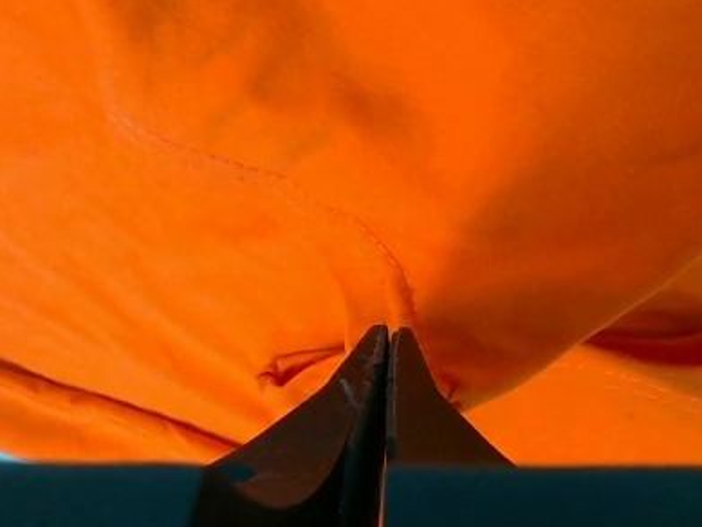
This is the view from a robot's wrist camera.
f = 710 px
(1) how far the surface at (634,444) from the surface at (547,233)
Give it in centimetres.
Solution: 6.7 centimetres
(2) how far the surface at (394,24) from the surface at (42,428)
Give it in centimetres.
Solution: 23.9 centimetres
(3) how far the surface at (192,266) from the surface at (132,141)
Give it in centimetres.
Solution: 3.9 centimetres
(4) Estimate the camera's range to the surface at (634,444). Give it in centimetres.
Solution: 18.0 centimetres
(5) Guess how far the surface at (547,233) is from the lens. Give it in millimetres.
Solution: 155 millimetres
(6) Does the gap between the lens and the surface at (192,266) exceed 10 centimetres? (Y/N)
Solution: Y
